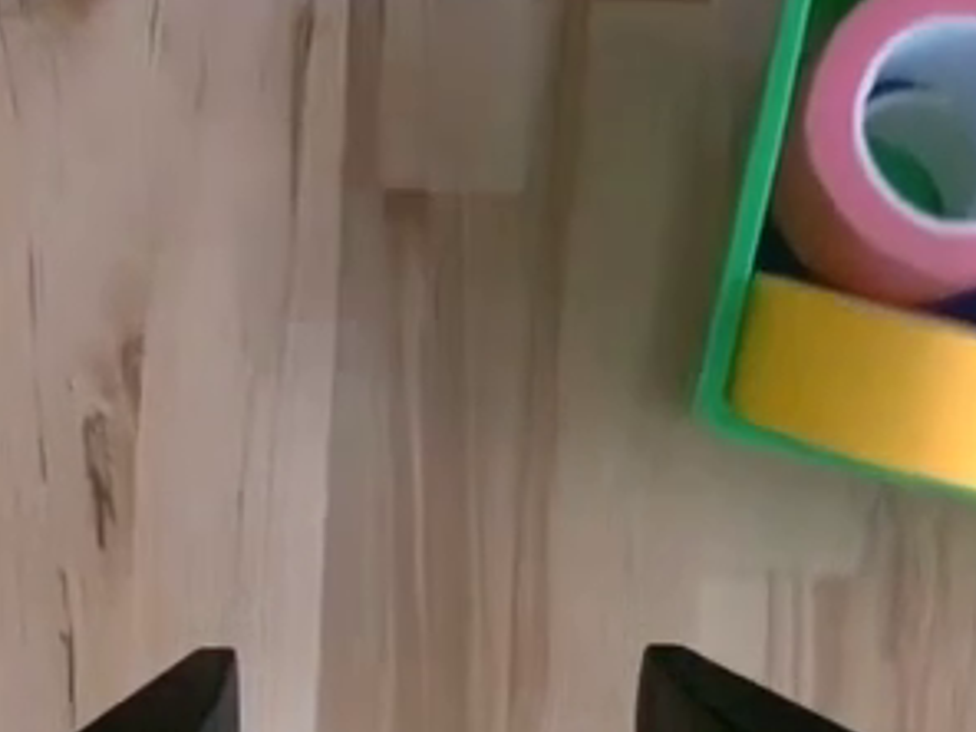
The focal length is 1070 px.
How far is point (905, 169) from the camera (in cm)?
24.0
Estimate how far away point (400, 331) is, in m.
0.250
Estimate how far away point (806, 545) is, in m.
0.252
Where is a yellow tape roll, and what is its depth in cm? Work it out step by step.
Pixel: (921, 394)
Edges: (885, 468), (926, 315)
Apparent size = √((926 - 885)² + (468 - 315)²) = 158 px
Actual size ≈ 2.6 cm
Distance from the camera = focal length · actual size / apparent size = 1070 · 2.6 / 158 = 17.6 cm
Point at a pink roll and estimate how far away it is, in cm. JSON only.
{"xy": [961, 87], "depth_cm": 21.4}
